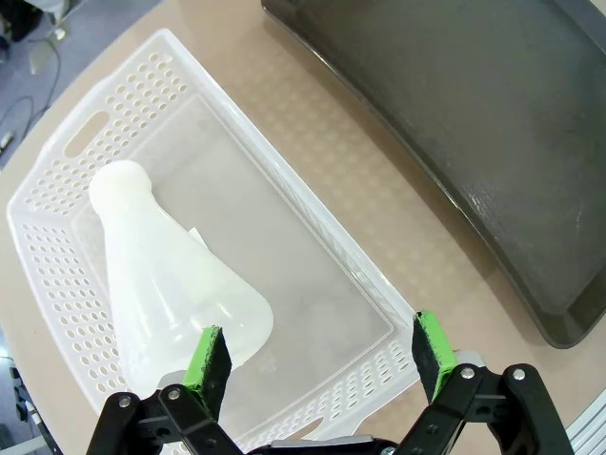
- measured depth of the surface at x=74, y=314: 22.7 centimetres.
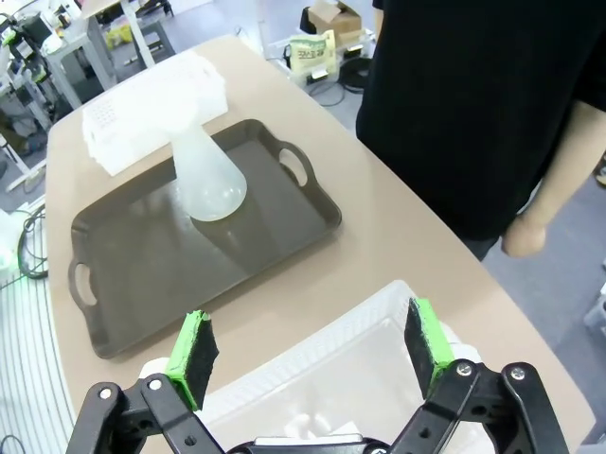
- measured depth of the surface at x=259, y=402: 36.1 centimetres.
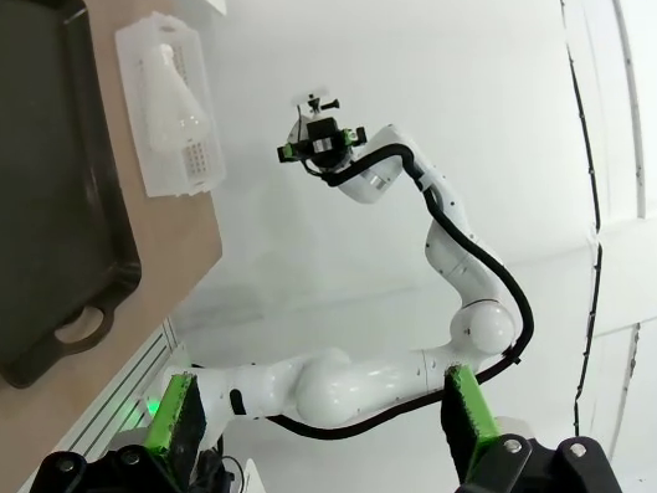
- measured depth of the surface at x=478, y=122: 139.5 centimetres.
